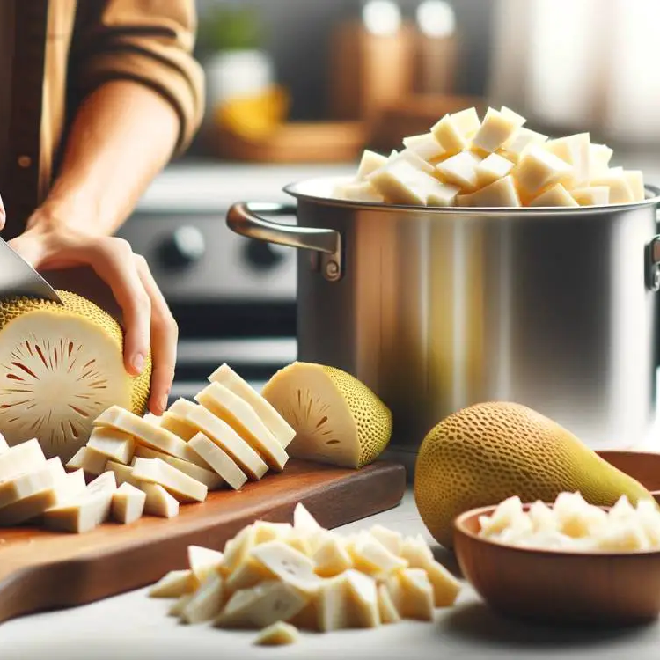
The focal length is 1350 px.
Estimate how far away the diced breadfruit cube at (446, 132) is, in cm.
124.3
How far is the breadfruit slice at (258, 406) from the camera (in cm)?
118.6
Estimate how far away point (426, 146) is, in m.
1.246
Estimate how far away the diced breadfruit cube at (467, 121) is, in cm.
128.0
